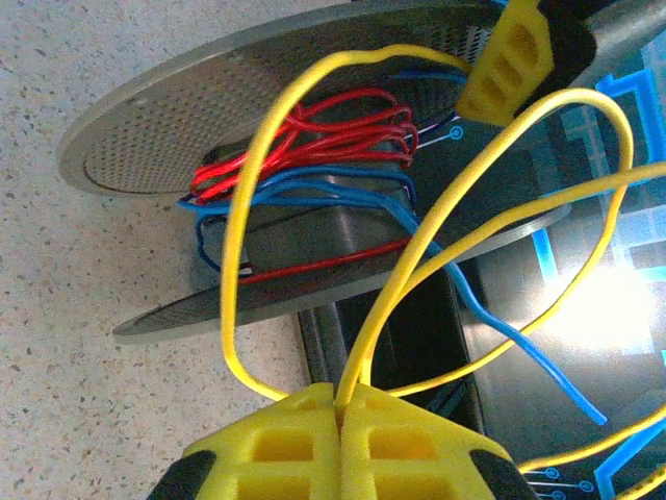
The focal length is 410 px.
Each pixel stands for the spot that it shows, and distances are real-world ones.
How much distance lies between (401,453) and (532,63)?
94 millimetres

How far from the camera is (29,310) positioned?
0.564ft

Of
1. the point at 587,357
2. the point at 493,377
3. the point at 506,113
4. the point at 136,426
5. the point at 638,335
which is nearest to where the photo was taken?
the point at 506,113

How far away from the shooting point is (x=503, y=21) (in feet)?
0.324

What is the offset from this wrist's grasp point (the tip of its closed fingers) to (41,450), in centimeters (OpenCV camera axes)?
(-12.1, 4.6, 7.2)

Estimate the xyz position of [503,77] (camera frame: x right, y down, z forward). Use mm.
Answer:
(47, -49, 112)

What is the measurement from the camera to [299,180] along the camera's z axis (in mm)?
150

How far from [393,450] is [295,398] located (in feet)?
0.071

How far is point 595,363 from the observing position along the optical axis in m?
0.521

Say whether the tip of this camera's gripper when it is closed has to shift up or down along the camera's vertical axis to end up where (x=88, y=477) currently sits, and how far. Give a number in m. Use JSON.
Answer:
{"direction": "down", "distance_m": 0.063}

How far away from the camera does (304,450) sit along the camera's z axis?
0.072 meters

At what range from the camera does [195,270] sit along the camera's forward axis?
248 millimetres

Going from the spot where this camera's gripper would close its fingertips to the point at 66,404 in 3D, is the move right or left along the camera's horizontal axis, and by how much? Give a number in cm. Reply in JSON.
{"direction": "left", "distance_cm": 11.8}

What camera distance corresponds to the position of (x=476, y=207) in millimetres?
548

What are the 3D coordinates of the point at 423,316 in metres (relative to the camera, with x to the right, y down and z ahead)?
(0.087, 0.061, 0.403)

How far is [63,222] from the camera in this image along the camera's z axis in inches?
7.51

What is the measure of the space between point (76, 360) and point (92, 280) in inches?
1.49

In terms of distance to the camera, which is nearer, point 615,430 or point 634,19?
point 634,19

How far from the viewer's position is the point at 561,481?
22.69 inches

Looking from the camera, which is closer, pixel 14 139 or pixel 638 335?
pixel 14 139

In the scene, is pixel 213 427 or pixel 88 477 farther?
pixel 213 427

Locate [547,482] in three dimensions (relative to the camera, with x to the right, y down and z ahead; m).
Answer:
(0.310, 0.332, 0.586)

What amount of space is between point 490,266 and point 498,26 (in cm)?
49.2

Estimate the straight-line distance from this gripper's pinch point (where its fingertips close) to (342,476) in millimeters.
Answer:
35

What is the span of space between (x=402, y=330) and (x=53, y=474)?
30.9cm

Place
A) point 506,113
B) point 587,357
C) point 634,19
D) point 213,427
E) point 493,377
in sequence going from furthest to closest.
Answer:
point 493,377, point 587,357, point 213,427, point 506,113, point 634,19

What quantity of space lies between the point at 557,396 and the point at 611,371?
7.6cm
